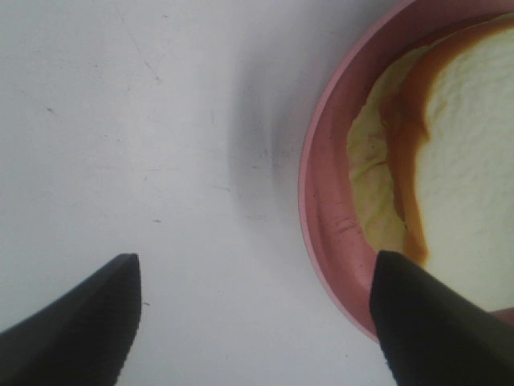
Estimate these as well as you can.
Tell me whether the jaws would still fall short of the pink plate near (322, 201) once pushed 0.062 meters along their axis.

yes

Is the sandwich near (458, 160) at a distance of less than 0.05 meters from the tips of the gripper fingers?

no

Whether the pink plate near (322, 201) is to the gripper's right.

yes

